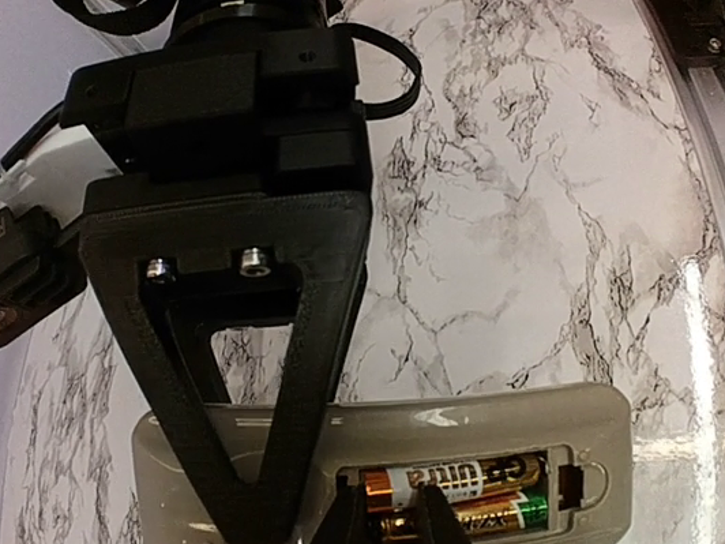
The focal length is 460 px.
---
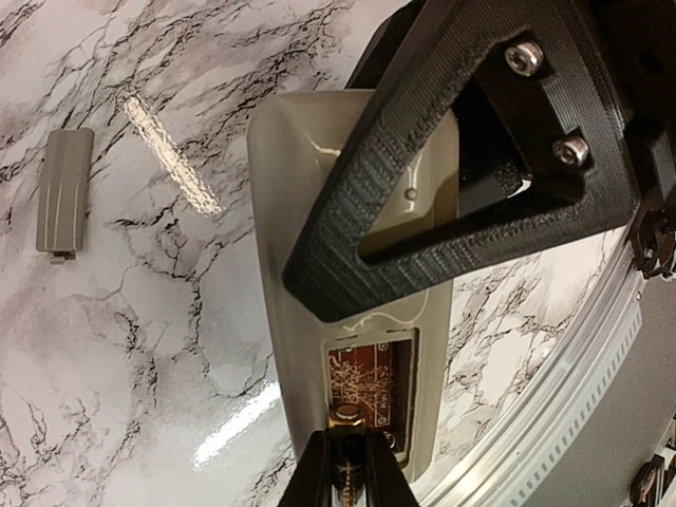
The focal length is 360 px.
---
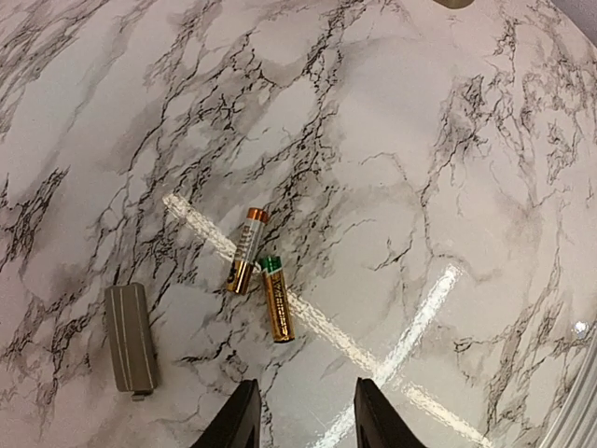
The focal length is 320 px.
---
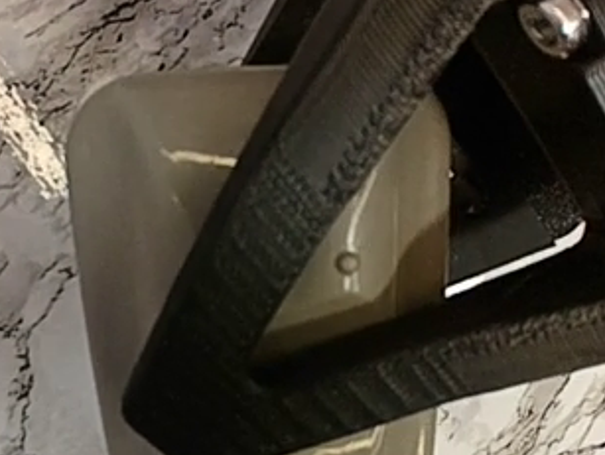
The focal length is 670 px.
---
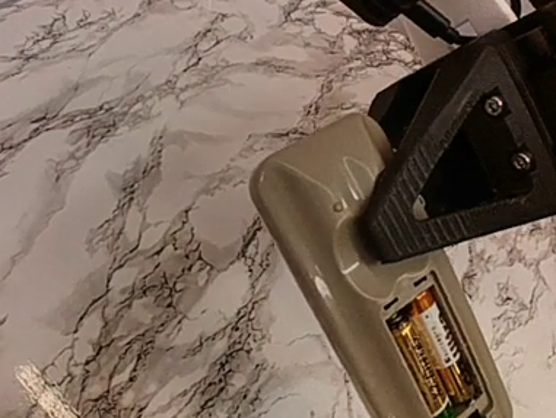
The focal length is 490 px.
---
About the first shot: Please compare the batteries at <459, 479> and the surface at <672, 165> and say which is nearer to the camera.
That would be the batteries at <459, 479>.
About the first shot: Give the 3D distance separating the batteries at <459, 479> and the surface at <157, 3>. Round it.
Just about 16cm.
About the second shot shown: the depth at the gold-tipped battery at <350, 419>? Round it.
9cm, roughly.
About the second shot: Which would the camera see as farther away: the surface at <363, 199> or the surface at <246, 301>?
It's the surface at <246, 301>.
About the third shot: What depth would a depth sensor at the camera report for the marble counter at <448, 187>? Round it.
Somewhere near 18cm.
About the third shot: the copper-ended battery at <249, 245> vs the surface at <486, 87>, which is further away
I think the surface at <486, 87>.
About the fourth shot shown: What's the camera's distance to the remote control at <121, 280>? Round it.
The remote control at <121, 280> sits about 8cm away.
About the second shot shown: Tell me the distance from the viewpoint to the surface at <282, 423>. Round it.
Around 17cm.
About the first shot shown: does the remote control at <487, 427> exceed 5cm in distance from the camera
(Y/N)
Y.
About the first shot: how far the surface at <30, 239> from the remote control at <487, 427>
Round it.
roughly 13cm
